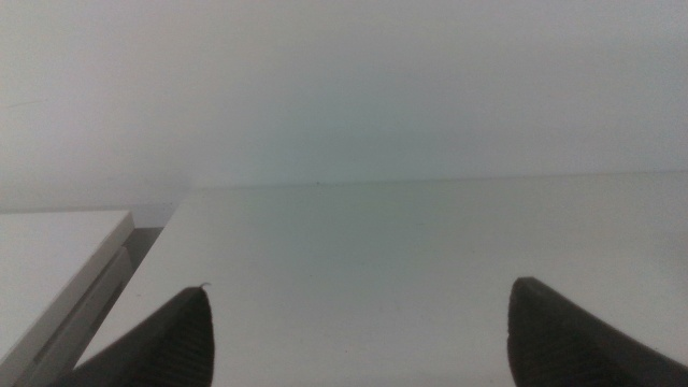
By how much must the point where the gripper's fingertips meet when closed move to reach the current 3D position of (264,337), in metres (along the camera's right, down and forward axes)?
(-0.067, 0.085, 0.275)

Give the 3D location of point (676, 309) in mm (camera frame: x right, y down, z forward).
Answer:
(278, 96, 407)

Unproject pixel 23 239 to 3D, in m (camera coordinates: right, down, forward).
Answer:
(-0.356, 0.051, 0.543)

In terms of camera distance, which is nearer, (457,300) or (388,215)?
(457,300)

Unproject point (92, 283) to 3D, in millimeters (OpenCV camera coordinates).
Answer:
(-260, 93, 509)

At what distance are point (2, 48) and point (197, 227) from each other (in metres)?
0.31

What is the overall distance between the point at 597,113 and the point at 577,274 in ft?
0.85

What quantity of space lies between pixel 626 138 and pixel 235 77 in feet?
1.65

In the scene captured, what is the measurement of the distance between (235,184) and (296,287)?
0.24 metres

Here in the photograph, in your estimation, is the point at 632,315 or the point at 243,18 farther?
the point at 243,18

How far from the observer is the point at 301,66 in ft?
1.92

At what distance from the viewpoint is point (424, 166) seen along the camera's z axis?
64.4cm

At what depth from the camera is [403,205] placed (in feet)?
1.94

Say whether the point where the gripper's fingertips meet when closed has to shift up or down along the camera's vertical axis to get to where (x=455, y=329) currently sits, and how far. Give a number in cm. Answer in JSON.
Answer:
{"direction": "down", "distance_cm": 7.9}

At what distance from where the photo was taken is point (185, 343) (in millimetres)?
102

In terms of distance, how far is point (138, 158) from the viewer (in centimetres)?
63.1

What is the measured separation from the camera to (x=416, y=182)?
2.128ft

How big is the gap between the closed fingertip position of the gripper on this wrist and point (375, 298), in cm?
32.1

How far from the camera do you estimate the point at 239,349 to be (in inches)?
15.06

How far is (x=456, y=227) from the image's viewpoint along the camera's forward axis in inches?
21.28

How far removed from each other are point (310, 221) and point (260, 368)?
0.22 metres

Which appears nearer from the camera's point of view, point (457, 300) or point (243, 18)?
point (457, 300)

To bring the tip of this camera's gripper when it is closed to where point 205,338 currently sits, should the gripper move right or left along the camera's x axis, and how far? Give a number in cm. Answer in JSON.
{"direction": "left", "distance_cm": 3.6}

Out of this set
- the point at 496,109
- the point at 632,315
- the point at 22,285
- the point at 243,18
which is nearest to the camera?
the point at 632,315

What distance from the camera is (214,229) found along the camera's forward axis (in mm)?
554

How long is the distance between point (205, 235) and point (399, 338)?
25.9cm

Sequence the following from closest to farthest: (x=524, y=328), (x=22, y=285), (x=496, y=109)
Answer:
(x=524, y=328) < (x=22, y=285) < (x=496, y=109)
